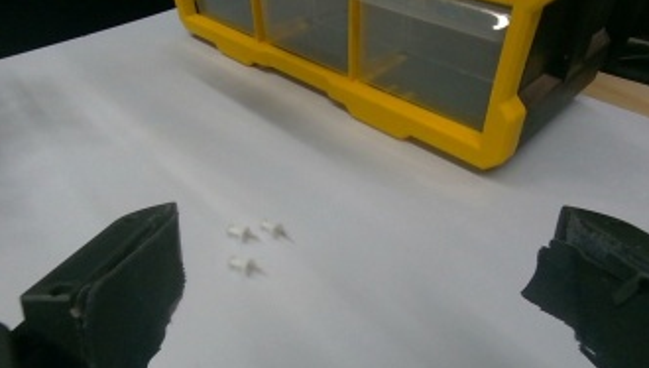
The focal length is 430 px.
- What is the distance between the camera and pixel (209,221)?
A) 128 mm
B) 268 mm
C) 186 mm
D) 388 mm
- B)
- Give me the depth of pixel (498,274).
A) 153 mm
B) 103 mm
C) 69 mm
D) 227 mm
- D)
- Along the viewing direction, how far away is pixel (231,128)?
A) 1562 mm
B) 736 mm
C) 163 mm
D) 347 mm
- D)
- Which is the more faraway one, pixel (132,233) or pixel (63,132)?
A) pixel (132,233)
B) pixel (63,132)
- B)
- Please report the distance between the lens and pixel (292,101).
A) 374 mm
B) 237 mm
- A)
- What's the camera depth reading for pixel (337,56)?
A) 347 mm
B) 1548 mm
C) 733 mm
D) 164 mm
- A)
